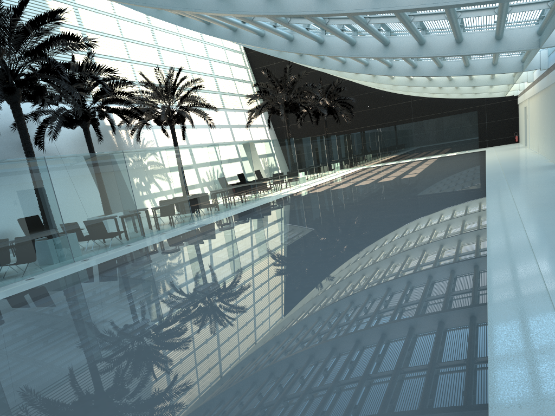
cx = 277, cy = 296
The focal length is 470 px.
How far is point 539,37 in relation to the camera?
11865 mm

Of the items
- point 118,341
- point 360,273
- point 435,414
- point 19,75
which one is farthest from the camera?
point 19,75

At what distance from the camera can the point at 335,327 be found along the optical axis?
15.9ft

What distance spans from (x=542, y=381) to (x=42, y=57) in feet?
40.0

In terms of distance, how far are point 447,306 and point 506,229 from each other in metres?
3.73

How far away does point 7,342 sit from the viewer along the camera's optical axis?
6254mm

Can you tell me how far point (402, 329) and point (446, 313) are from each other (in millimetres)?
546

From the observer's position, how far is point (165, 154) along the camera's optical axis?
1570 centimetres

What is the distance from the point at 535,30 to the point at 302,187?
1487cm

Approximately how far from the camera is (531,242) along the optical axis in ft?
21.8

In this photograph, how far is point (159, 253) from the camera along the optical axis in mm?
11537

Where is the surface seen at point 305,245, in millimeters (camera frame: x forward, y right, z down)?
(9438, 568, -1004)

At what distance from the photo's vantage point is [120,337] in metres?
5.69

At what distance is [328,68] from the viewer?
1973cm

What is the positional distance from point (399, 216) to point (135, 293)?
6.41 meters

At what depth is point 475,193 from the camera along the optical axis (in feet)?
41.6

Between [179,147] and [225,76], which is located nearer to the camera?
[179,147]

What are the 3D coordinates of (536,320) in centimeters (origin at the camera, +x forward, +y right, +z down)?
(417, 228, 22)

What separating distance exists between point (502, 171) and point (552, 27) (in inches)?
303

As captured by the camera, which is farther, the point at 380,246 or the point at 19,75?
the point at 19,75

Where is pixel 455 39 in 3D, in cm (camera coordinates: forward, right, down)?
(1257, 472, -681)

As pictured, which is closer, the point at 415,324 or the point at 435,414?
the point at 435,414

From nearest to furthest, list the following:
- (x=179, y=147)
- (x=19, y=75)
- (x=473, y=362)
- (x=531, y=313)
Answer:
(x=473, y=362) < (x=531, y=313) < (x=19, y=75) < (x=179, y=147)
